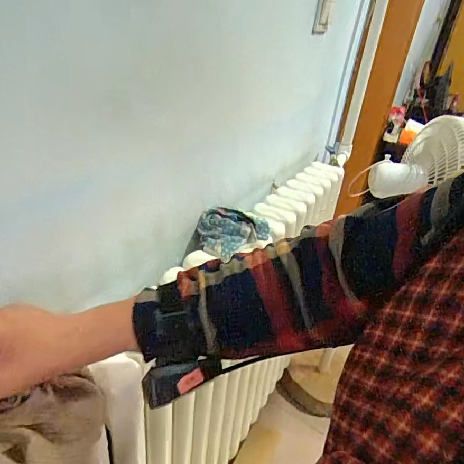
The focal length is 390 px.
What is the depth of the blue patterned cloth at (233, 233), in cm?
70.1
